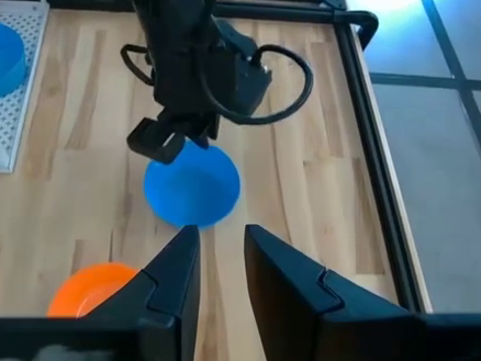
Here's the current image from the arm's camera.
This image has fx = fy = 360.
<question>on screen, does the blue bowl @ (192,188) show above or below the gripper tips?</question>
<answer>above</answer>
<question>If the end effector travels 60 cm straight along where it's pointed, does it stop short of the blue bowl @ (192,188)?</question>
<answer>no</answer>
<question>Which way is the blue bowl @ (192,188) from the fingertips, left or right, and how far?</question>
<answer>1.6 cm to the left</answer>
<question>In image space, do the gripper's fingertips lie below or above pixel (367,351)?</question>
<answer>above</answer>
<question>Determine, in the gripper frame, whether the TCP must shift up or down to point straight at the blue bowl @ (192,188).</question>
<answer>down</answer>
